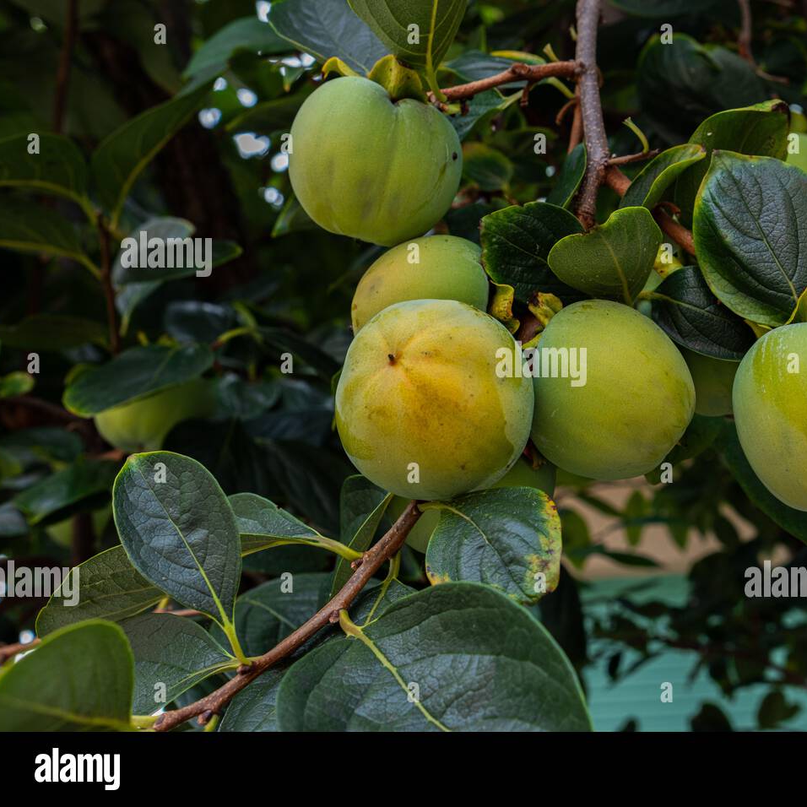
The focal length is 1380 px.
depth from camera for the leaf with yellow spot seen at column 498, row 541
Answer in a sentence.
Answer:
In camera coordinates, the leaf with yellow spot seen at column 498, row 541 has a depth of 18 inches.
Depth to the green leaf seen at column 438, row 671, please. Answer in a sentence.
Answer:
The estimated depth of the green leaf seen at column 438, row 671 from the camera is 17 inches.
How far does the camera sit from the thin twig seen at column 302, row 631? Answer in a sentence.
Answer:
Measured from the camera, the thin twig seen at column 302, row 631 is 19 inches away.
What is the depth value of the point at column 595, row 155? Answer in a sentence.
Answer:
The distance between the lens and the point at column 595, row 155 is 21 inches.
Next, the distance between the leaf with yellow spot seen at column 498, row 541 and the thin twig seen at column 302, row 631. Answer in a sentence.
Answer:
The distance of the leaf with yellow spot seen at column 498, row 541 from the thin twig seen at column 302, row 631 is about 3 inches.
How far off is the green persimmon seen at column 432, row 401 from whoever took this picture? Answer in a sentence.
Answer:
The green persimmon seen at column 432, row 401 lies at roughly 18 inches from the camera.
